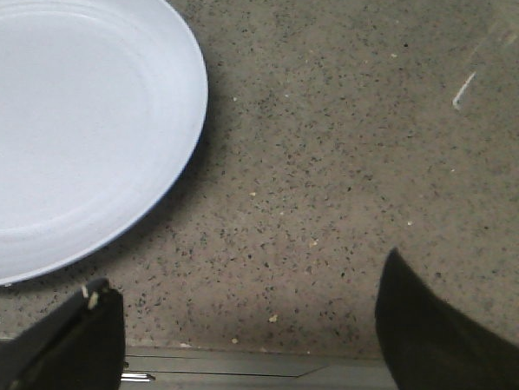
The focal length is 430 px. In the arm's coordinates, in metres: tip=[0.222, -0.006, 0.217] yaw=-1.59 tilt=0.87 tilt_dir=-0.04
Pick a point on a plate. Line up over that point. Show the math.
Plate: pixel (86, 82)
Spot straight below the gripper: (244, 361)
Error right in the picture: about -0.101 m
Error up in the picture: about 0.172 m
Picture right, in the arm's axes = (cos(yaw), sin(yaw)) = (cos(-1.59), sin(-1.59)) = (-0.019, -1.000)
Picture up, in the arm's axes = (-sin(yaw), cos(yaw)) = (1.000, -0.019)
Move = error right * picture right + error up * picture up = -0.101 * (-0.019, -1.000) + 0.172 * (1.000, -0.019) = (0.174, 0.098) m
Goal = tip + move = (0.222, -0.006) + (0.174, 0.098) = (0.396, 0.092) m
Length of the move = sqrt(0.174^2 + 0.098^2) = 0.200 m
Lined up to begin with (within 0.02 m)? 0.200 >= 0.02, so no
